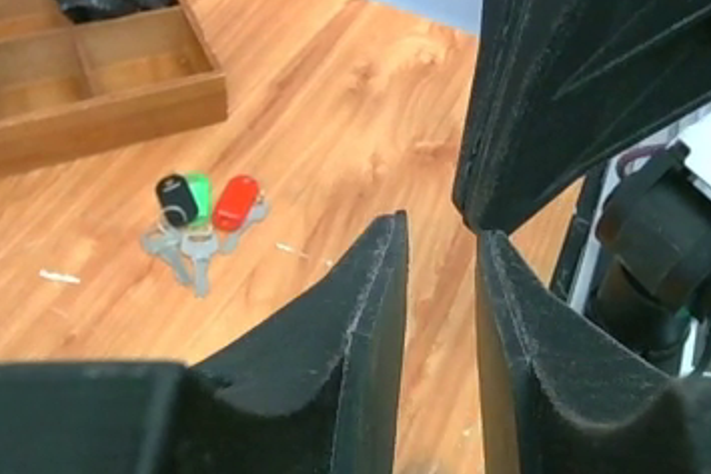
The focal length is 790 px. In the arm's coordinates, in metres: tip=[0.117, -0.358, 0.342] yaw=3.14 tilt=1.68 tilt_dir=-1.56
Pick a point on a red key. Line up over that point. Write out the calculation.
Red key: pixel (239, 197)
Where the gripper would land: below the picture
Gap right in the picture ≈ -0.105 m
Gap up in the picture ≈ 0.277 m
Picture right, in the arm's axes = (cos(yaw), sin(yaw)) = (cos(3.14), sin(3.14)) = (-1.000, 0.002)
Picture up, in the arm's axes = (-sin(yaw), cos(yaw)) = (-0.002, -1.000)
Move = gap right × picture right + gap up × picture up = -0.105 × (-1.000, 0.002) + 0.277 × (-0.002, -1.000) = (0.104, -0.277) m
Target = tip + move = (0.117, -0.358) + (0.104, -0.277) = (0.221, -0.635) m
Distance to move = √(0.104² + (-0.277)²) = 0.296 m
Lined up before moving (within 0.02 m)? 0.296 ≥ 0.02, so no
